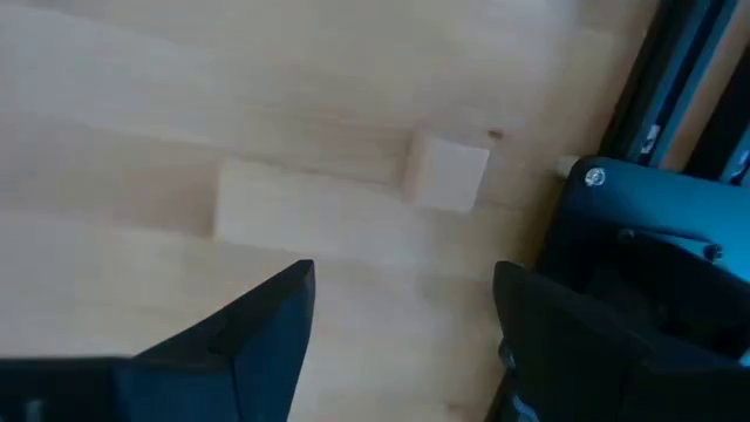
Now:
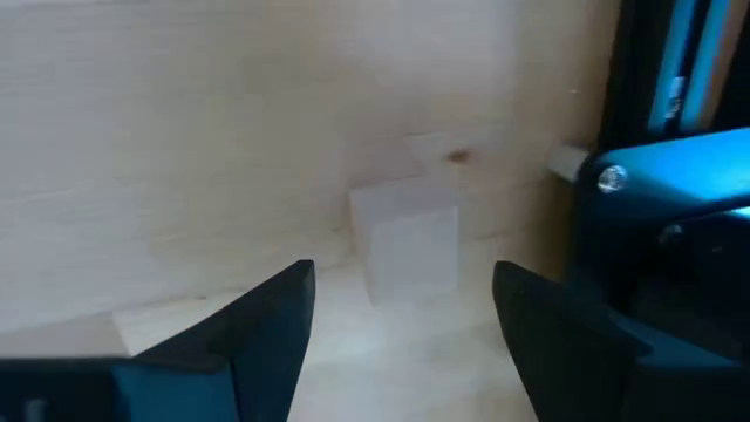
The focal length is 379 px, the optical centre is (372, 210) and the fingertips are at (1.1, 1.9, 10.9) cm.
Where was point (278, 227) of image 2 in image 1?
[359, 137]
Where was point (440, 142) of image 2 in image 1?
[487, 118]
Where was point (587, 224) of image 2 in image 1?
[567, 209]
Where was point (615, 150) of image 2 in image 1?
[603, 157]
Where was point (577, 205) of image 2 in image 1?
[563, 195]
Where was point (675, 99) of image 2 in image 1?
[651, 140]
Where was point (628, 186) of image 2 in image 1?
[605, 187]
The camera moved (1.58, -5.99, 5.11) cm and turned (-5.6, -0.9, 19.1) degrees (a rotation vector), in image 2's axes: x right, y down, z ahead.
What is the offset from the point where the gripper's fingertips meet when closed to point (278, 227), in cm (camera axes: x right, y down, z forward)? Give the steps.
Same point in image 1: (359, 137)
Lens distortion: small
Corrected for the turn = (359, 137) rotated by (5.6, 0.9, -19.1) degrees = (335, 106)
Disparity in y = 106 − 227 = -121 px
Pixels from centre = 106 − 210 = -104 px
Depth = (focal length × move down − pixels from centre × move ahead) ÷ disparity = (379 × (-5.99) − (-104) × 5.11) ÷ (-121) = (-2270.21 − (-531.44)) ÷ (-121) = -1738.77 ÷ (-121) = 14.4 cm
Right of the camera = (x − centre x) × depth ÷ focal length = (278 − 372) × 14.4 ÷ 379 = -3.6 cm
Down from the camera = (y − centre y) × depth ÷ focal length = (227 − 210) × 14.4 ÷ 379 = 0.6 cm
Offset = (right, down, depth) − fingertips = (-3.6, 0.6, 14.4) − (1.1, 1.9, 10.9) = (-4.7, -1.3, 3.5) cm
Between the fingers? no
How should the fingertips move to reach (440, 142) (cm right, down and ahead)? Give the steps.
Same point in image 1: (487, 118)
Lens distortion: small
Corrected for the turn = (487, 118) rotated by (5.6, 0.9, -19.1) degrees = (453, 43)
Disparity in y = 43 − 142 = -99 px
Pixels from centre = 43 − 210 = -167 px
Depth = (focal length × move down − pixels from centre × move ahead) ÷ disparity = (379 × (-5.99) − (-167) × 5.11) ÷ (-99) = (-2270.21 − (-853.37)) ÷ (-99) = -1416.84 ÷ (-99) = 14.3 cm
Right of the camera = (x − centre x) × depth ÷ focal length = (440 − 372) × 14.3 ÷ 379 = 2.6 cm
Down from the camera = (y − centre y) × depth ÷ focal length = (142 − 210) × 14.3 ÷ 379 = -2.6 cm
Offset = (right, down, depth) − fingertips = (2.6, -2.6, 14.3) − (1.1, 1.9, 10.9) = (1.5, -4.5, 3.4) cm
Between the fingers? no
